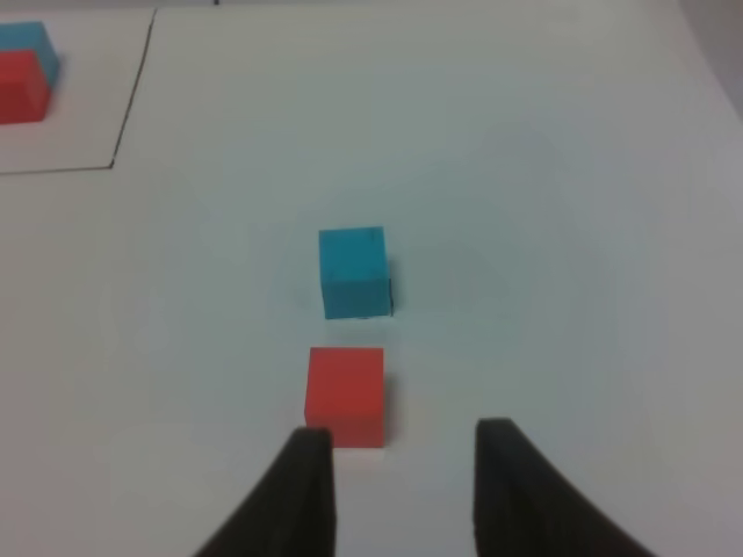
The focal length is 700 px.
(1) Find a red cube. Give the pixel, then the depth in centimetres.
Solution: (344,396), 36.6 centimeters
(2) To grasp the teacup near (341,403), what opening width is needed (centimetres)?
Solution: Not in view
